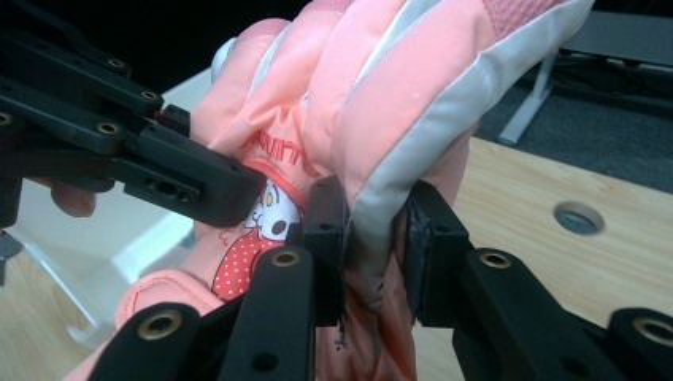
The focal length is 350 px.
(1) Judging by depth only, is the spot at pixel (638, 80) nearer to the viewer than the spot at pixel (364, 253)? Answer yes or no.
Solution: no
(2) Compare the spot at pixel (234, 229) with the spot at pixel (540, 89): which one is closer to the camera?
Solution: the spot at pixel (234, 229)
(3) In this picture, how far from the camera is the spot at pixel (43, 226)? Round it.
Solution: 33 cm
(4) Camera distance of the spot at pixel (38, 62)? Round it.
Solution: 11 cm
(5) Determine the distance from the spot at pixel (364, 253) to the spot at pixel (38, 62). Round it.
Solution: 12 cm
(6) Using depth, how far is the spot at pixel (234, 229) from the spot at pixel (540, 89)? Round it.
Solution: 172 cm
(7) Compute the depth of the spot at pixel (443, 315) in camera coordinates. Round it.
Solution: 8 cm
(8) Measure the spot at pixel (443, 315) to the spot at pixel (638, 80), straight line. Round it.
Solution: 203 cm
